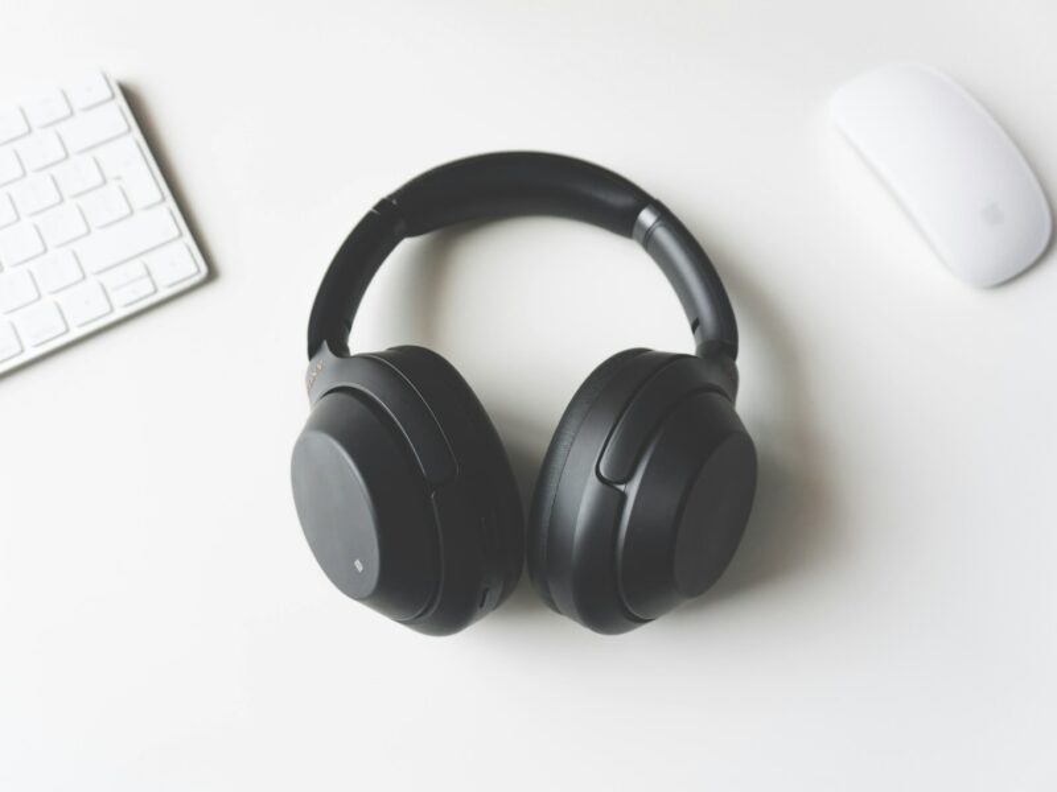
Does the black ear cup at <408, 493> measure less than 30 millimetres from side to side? no
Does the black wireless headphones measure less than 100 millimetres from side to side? no
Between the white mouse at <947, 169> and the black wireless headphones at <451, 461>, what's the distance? ~245 millimetres
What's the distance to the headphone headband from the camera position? ~677 millimetres
